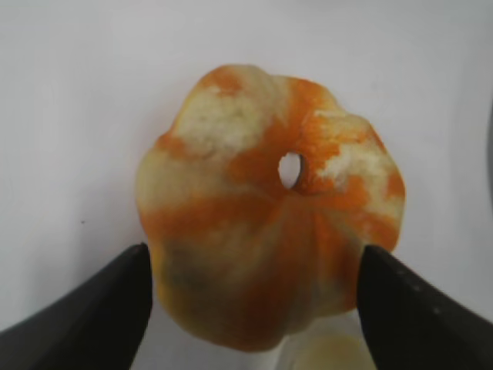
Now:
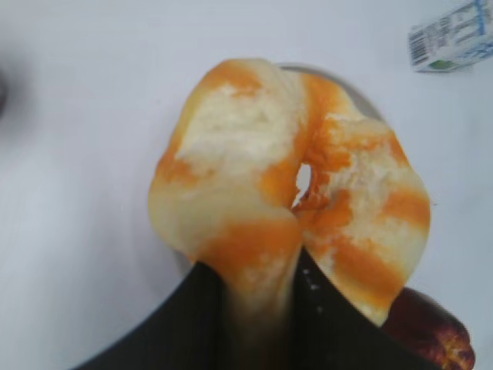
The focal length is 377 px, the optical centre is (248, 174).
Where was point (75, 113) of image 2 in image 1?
out of view
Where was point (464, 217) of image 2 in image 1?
out of view
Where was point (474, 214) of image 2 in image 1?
out of view
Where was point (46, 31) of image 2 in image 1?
out of view
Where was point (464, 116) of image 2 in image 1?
out of view
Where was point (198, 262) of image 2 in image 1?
on the gripper
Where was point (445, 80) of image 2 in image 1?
out of view
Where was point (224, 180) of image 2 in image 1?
moved
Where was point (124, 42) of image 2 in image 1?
out of view
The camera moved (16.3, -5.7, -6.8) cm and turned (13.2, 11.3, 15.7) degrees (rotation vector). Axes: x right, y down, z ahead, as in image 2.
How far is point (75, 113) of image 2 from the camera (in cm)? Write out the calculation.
In image 1: out of view, so can't triangulate
Estimated depth: about 23.4 cm
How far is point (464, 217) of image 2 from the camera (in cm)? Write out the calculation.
In image 1: out of view, so can't triangulate
Estimated depth: about 35.3 cm
